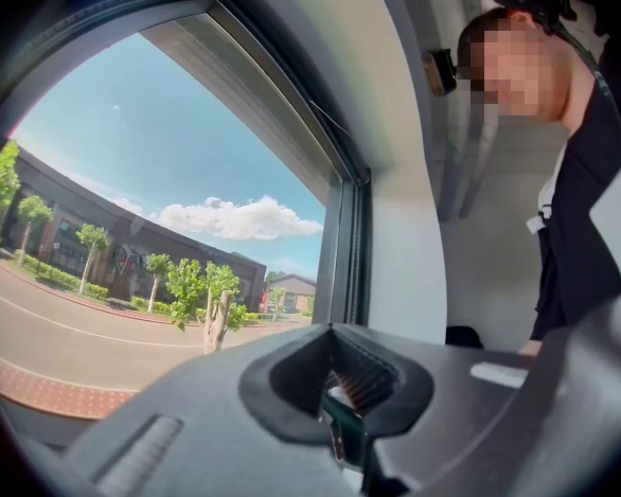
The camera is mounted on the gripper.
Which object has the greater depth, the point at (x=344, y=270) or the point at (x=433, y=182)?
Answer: The point at (x=433, y=182).
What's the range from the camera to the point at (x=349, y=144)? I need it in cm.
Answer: 48.1cm.
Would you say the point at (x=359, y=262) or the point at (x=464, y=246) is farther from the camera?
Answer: The point at (x=464, y=246).
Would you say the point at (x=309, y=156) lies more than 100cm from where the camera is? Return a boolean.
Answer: False
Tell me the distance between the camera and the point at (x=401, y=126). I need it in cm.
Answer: 43.6cm.
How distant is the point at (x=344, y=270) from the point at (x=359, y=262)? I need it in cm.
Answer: 5.8cm.
